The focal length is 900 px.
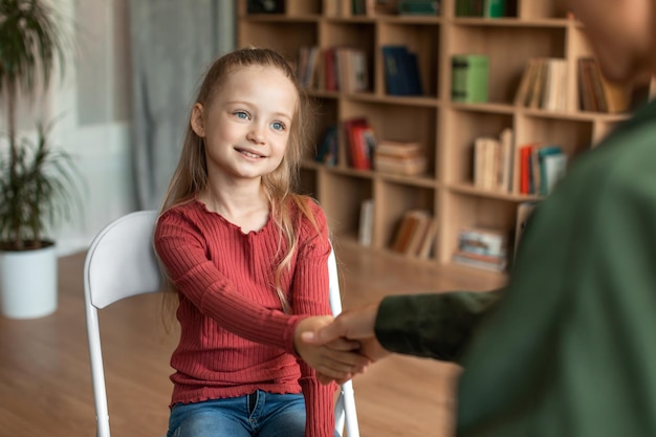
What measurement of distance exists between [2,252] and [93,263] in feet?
6.67

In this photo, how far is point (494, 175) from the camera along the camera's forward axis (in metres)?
4.30

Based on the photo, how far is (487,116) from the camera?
4500 mm

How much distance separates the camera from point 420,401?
2910 mm

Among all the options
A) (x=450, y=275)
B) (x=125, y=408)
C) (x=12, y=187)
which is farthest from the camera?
(x=450, y=275)

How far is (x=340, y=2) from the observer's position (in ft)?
15.3

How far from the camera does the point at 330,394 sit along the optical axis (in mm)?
1577

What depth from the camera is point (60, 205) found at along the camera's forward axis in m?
4.52

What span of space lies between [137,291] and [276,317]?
438mm

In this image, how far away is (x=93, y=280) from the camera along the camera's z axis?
1.67 m

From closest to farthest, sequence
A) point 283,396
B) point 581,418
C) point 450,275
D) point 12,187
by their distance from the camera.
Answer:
1. point 581,418
2. point 283,396
3. point 12,187
4. point 450,275

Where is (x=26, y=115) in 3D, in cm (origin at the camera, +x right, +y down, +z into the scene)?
(-144, -49, 430)

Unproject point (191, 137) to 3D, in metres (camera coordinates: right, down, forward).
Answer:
(-0.27, -0.16, 1.79)

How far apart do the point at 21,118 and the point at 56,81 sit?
25 centimetres

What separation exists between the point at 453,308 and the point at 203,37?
13.5ft

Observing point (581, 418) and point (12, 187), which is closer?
point (581, 418)

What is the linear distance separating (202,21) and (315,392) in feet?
12.0

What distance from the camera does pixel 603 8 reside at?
67 cm

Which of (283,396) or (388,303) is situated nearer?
(388,303)

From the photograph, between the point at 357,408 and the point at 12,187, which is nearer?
the point at 357,408

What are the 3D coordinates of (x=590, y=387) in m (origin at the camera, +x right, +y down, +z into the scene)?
(0.17, 0.11, 0.57)

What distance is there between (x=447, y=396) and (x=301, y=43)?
2.86 meters

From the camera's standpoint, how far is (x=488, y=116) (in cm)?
450
